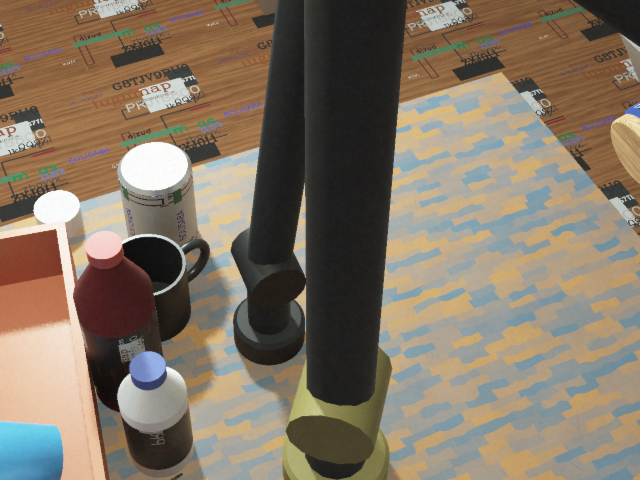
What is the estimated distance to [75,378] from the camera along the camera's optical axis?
1.05m

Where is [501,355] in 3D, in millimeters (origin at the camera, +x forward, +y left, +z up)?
(1085, -181, -115)

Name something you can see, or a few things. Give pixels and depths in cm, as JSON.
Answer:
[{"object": "can", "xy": [158, 192], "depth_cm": 106.7}, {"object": "cap", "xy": [59, 210], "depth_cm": 115.5}]

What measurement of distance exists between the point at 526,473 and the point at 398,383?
148 mm

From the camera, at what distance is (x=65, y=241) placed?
106.7cm

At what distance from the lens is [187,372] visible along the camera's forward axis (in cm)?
106.3

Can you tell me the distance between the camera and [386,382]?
907 millimetres

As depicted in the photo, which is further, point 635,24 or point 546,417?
point 546,417

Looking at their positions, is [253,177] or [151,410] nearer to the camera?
[151,410]

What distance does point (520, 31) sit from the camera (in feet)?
7.81

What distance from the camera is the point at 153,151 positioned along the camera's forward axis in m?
1.10

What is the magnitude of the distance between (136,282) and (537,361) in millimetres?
413

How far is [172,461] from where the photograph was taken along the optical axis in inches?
38.33

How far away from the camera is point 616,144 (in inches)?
43.61

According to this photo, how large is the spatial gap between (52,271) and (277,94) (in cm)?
40.9

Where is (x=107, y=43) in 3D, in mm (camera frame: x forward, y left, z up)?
(2320, 453, 419)

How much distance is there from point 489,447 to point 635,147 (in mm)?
327

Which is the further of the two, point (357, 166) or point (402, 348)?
point (402, 348)
